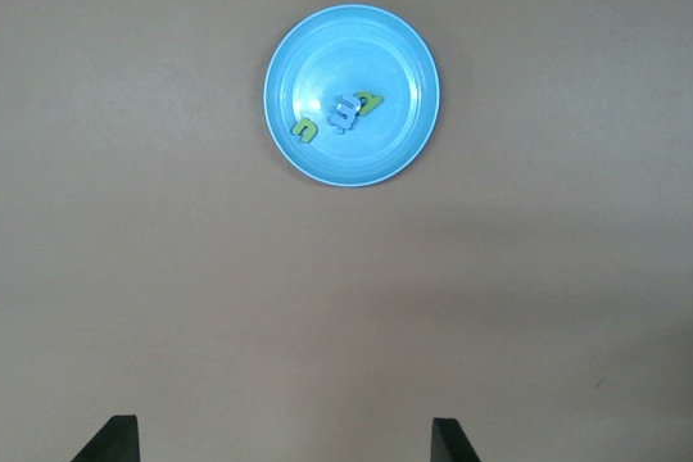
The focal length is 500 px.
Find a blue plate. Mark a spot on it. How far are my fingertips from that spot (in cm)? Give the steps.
Where the fingertips would meet: pixel (284, 446), depth: about 16.4 cm
Blue plate: pixel (353, 53), depth: about 57.0 cm
Ahead = object depth - fingertip depth = 57.0 - 16.4 = 40.6 cm
Right of the fingertips: about 5.4 cm
Down from the fingertips: about -29.8 cm
Total distance = sqrt(ahead^2 + right^2 + down^2) = sqrt(40.6^2 + 5.4^2 + (-29.8)^2) = 50.7 cm
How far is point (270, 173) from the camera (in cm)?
61.0
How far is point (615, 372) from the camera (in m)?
0.644
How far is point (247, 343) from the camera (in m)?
0.657
